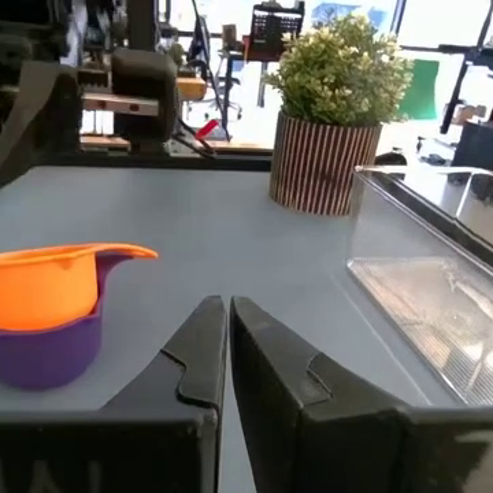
Judging by the picture, is the gripper right of the orange cup at x=39, y=281 or left of it? right
Is the purple cup at x=39, y=349 farther left than the robot hand? yes
